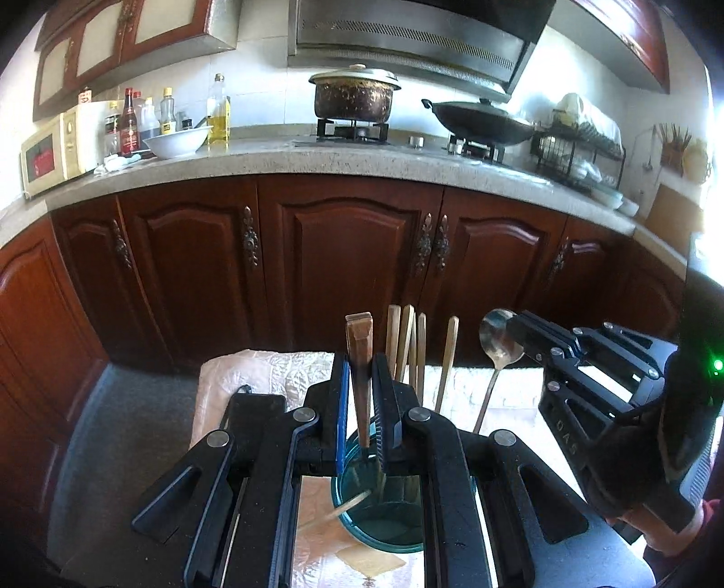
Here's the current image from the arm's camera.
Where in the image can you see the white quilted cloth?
272,376
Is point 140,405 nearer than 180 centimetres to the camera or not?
Yes
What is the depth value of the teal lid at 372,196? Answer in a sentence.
I don't see any teal lid in this image.
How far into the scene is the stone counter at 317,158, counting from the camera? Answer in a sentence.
The depth is 48.7 centimetres.
